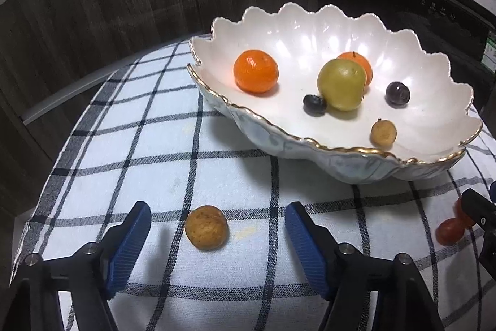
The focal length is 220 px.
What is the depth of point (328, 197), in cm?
13.8
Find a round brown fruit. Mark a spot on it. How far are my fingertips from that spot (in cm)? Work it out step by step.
Where the fingertips would meet: at (215, 205), depth ≈ 13.1 cm
Round brown fruit: at (206, 226), depth ≈ 11.8 cm
Forward = object depth - fingertip depth = 11.8 - 13.1 = -1.3 cm
Right of the fingertips ≈ -0.5 cm
Down from the fingertips ≈ 0.9 cm
Distance = √(forward² + right² + down²) = √((-1.3)² + (-0.5)² + 0.9²) = 1.7 cm
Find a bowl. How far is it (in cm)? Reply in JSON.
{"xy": [351, 154], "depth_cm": 8.2}
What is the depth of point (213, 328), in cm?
9.2
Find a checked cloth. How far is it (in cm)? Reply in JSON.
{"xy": [240, 305], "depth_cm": 10.0}
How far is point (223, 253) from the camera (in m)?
0.124
